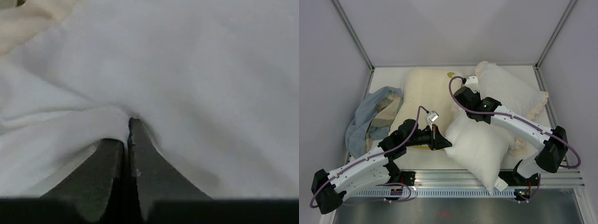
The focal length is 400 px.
(1) 3 inches: is the spot at [56, 210] farther than that from the camera?
Solution: no
(2) Next, the distance between the spot at [56, 210] and the spot at [98, 130]. In inches, please.
Solution: 3.9 inches
(3) How far would I have to move to get from the spot at [77, 196] to the spot at [115, 13] in a straight line in inches?
Solution: 4.8 inches
(4) The spot at [107, 124] or the spot at [77, 196], which one's closer?
Solution: the spot at [77, 196]
(5) Along the viewing direction, how far away is the spot at [127, 134] in inches?
Solution: 5.1 inches
(6) Which has the larger depth value, the spot at [95, 163] or the spot at [115, 13]?
Solution: the spot at [115, 13]
(7) i need the depth for the spot at [98, 130]
In inches, please.
Solution: 5.3 inches
